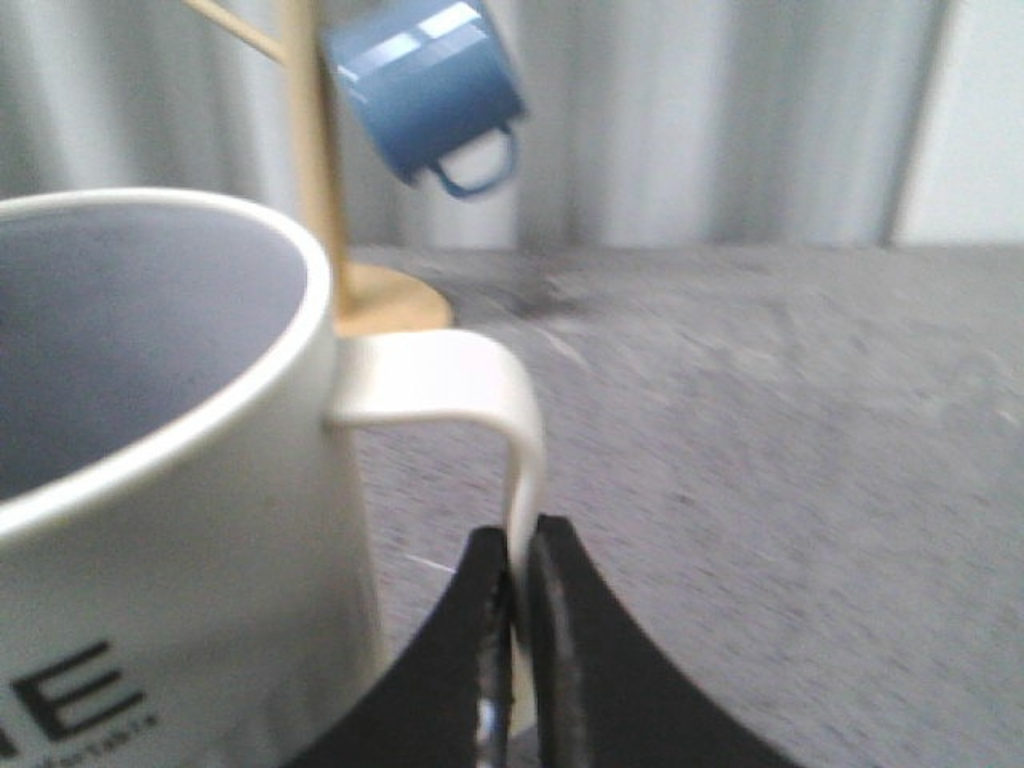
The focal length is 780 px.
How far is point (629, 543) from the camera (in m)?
0.279
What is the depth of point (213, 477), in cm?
7.2
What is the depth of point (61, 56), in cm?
47.3
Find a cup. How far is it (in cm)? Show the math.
Pixel: (421, 68)
Edges: (367, 129), (511, 64)
Apparent span = sqrt((511 - 367)^2 + (129 - 64)^2) = 158 px
True span ≈ 6.4 cm
Depth = focal length * true span / apparent span = 780 * 6.4 / 158 = 31.6 cm
